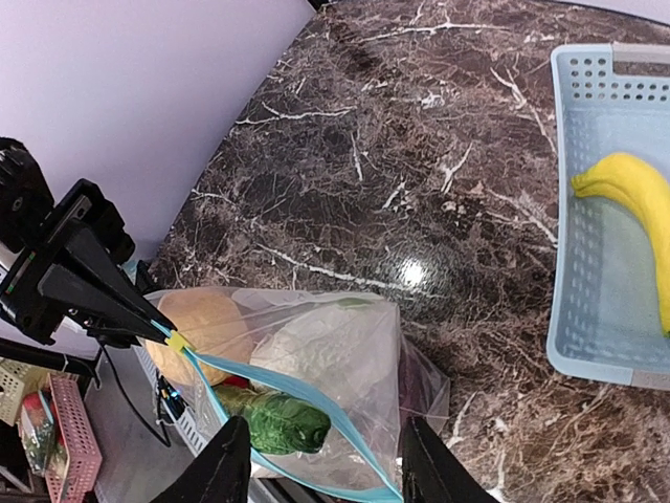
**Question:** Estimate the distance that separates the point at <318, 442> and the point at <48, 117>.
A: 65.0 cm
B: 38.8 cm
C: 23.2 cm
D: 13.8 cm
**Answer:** A: 65.0 cm

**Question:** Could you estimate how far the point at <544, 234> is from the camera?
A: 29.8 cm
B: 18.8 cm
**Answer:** A: 29.8 cm

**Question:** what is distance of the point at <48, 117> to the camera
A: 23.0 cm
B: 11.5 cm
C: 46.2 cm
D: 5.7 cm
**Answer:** C: 46.2 cm

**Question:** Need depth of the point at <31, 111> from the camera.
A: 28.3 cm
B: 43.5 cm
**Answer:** B: 43.5 cm

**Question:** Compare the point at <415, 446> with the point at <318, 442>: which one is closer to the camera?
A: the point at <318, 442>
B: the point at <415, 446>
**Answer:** B: the point at <415, 446>

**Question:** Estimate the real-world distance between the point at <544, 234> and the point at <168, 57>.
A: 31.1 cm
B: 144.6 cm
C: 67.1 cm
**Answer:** C: 67.1 cm

